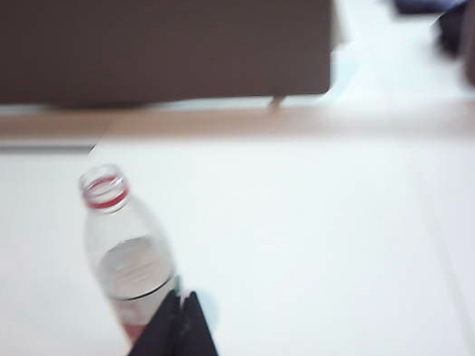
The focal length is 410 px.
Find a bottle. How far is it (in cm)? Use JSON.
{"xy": [130, 259], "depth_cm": 30.3}
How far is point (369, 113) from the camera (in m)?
0.72
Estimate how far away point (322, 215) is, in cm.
53.8
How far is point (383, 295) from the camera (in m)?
0.43
